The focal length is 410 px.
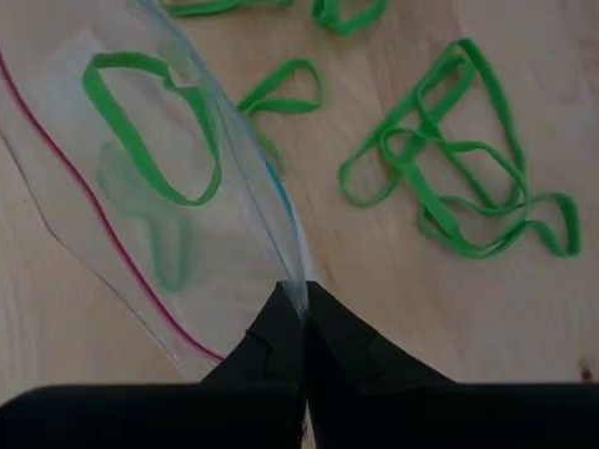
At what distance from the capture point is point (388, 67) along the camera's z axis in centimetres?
18.8

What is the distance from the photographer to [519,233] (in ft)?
0.58

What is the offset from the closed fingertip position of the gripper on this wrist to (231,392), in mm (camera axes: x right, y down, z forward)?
(-7, -5, -75)

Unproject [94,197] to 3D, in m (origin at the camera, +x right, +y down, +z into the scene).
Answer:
(-0.101, -0.013, 0.192)

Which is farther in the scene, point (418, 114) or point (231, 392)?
point (418, 114)

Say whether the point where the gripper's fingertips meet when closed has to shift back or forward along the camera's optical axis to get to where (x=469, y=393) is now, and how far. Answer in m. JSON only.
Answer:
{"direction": "back", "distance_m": 0.074}

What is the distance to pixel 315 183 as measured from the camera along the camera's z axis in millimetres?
187

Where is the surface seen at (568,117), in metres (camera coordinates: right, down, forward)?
(0.116, -0.046, 0.183)

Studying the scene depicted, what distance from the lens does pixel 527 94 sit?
184 millimetres

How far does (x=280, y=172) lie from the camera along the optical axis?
0.19 metres

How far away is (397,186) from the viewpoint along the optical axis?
0.18 m

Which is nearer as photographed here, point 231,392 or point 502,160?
point 231,392

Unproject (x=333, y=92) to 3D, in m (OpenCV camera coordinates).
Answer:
(0.015, -0.061, 0.189)

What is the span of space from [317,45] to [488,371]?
6.47 inches

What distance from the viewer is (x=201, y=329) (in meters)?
0.19

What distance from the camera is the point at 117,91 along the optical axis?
19.3cm

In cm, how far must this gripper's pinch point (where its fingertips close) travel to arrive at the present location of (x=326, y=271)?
7.5

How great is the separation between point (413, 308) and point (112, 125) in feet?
0.55

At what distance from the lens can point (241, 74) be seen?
0.628 feet

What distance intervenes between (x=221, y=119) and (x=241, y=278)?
0.249ft

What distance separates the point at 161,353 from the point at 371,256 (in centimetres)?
10.8

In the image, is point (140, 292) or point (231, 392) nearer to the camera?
point (231, 392)

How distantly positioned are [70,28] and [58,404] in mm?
222

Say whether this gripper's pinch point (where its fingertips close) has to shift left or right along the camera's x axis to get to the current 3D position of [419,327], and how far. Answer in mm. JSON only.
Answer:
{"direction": "right", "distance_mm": 51}

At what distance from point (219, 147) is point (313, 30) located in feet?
0.23
